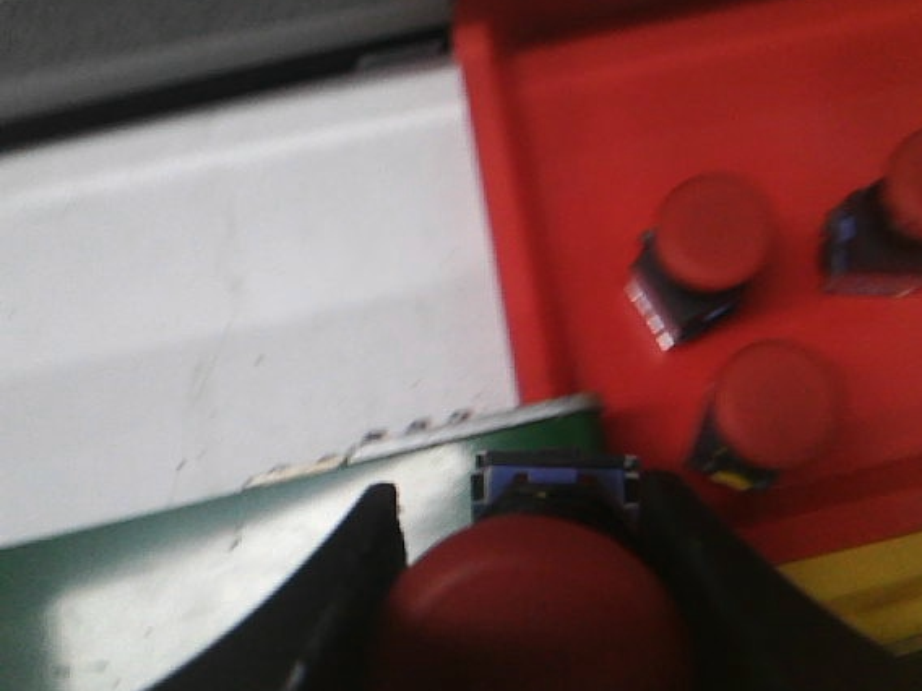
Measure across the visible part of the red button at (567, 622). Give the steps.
True span ≈ 3.1 cm
Opposite edges: (387, 622), (680, 622)
Apparent span = 680 - 387 = 293 px
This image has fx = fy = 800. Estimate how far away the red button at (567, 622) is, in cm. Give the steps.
Depth = focal length · true span / apparent span = 800 · 3.1 / 293 = 8.5 cm
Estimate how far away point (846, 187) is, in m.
0.336
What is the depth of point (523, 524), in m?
0.088
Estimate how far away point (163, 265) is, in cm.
34.1
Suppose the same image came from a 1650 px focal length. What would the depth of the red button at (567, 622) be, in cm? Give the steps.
Depth = focal length · true span / apparent span = 1650 · 3.1 / 293 = 17.5 cm
